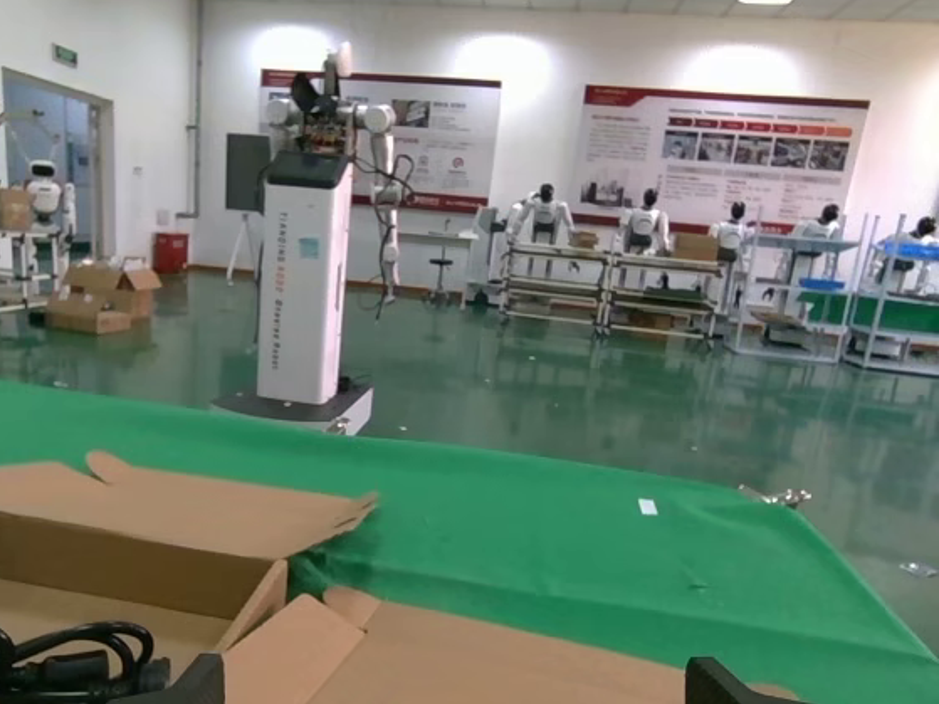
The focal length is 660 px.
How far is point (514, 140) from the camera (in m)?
6.271
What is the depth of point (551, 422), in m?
3.565
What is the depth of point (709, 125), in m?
5.950
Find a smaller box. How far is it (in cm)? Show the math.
Location: (691, 247)
Edges: (675, 245), (718, 250)
Size in the image = sqrt((718 - 675)^2 + (250 - 245)^2) = 43 px
Actual size ≈ 36.2 cm
Depth = focal length * actual size / size in the image = 660 * 36.2 / 43 = 555.6 cm
